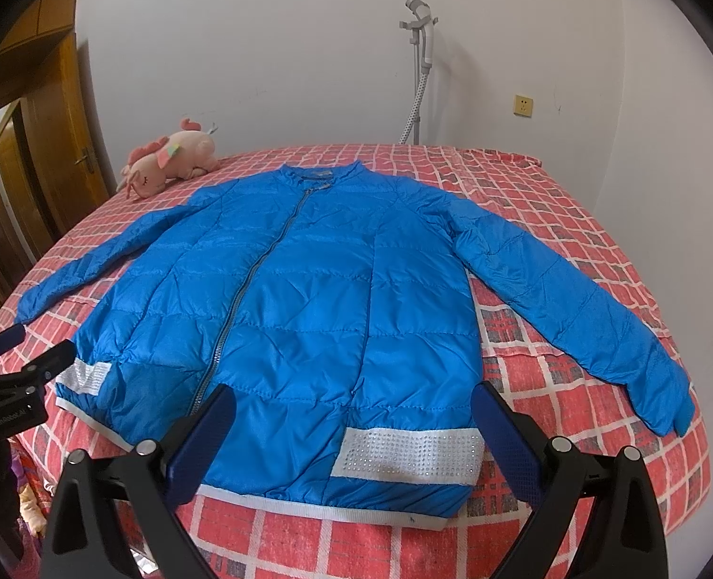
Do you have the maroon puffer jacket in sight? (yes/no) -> no
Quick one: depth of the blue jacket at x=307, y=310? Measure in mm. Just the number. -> 259
